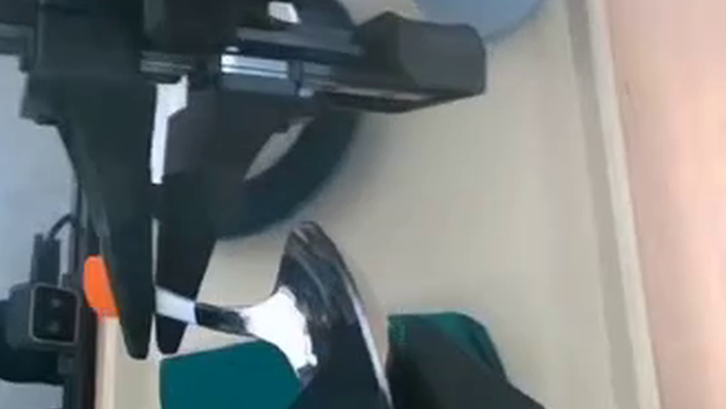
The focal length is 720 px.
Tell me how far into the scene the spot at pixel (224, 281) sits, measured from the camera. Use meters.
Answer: 0.496 meters.
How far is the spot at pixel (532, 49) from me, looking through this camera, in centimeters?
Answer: Approximately 45.4 centimeters.
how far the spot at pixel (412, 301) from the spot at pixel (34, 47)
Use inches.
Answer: Around 12.1 inches, point to point.
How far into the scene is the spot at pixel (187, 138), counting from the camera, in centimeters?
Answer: That's 19.5 centimeters.
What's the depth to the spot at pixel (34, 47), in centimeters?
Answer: The spot at pixel (34, 47) sits about 16.8 centimeters away.
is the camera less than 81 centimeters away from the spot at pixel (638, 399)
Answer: Yes
